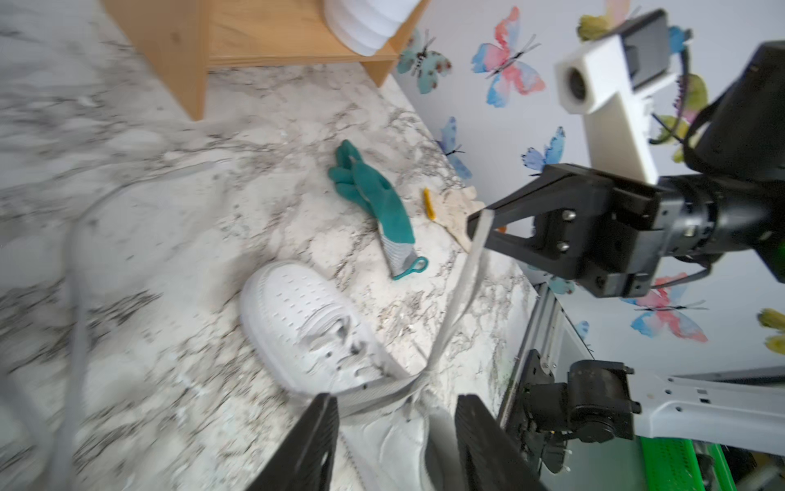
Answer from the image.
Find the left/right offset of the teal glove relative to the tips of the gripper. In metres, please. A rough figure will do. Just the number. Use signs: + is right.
-0.03
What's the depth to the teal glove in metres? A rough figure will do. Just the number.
0.38
